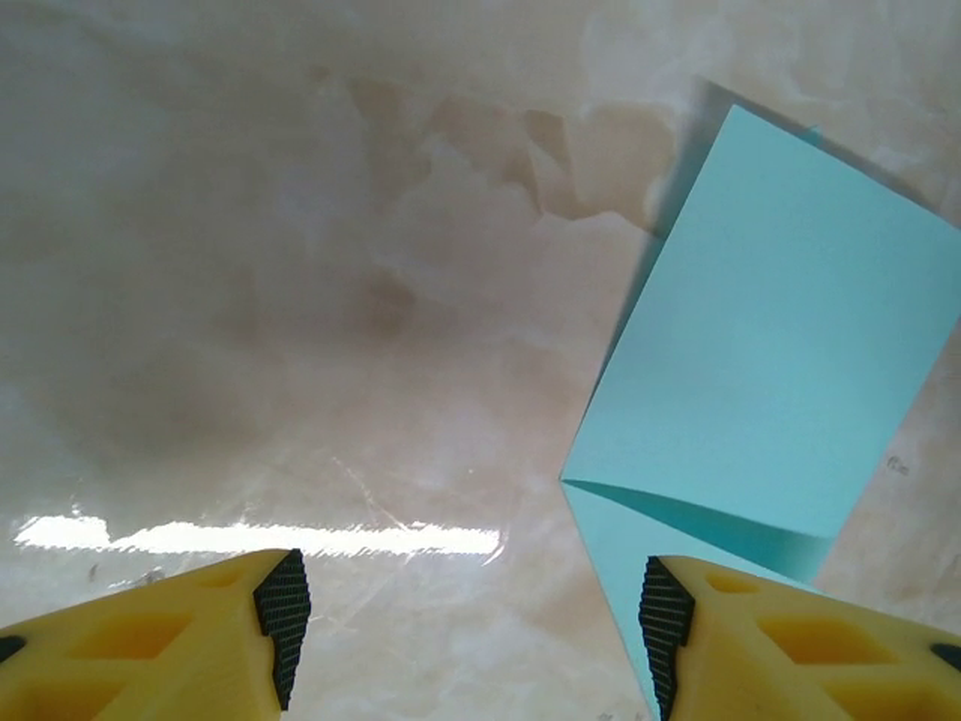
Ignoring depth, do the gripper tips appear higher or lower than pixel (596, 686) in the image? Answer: higher
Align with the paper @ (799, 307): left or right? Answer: right
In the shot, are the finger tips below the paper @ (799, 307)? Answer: yes
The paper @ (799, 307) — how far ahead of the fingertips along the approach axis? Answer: ~89 mm
